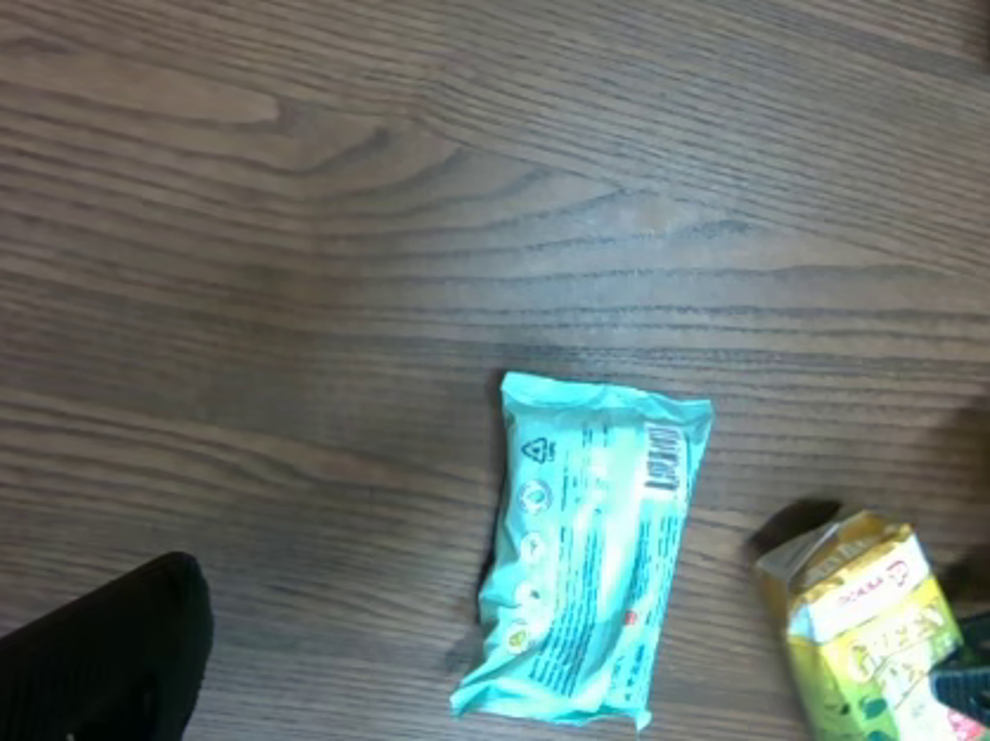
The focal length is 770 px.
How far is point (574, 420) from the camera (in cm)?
29.1
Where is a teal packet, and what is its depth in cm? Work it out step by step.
Pixel: (605, 441)
Endpoints: (495, 543), (673, 572)
Size in the image = √((673 − 495)² + (572 − 543)²) = 180 px
Physical size ≈ 6.7 cm
Depth = focal length × physical size / size in the image = 770 × 6.7 / 180 = 28.7 cm
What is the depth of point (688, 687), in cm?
32.0
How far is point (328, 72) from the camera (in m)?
0.285
